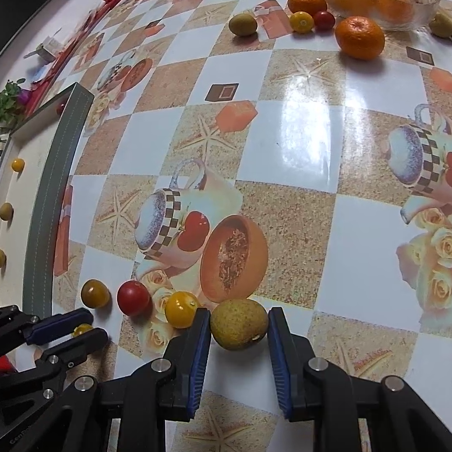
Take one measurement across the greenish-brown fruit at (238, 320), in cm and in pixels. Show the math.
Real size ≈ 2.2 cm
Edge pixels: (237, 299), (241, 349)
Size in pixels = √((241 − 237)² + (349 − 299)²) = 50 px
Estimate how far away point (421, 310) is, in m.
0.110
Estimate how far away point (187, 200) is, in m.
0.168
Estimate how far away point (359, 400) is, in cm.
6.0
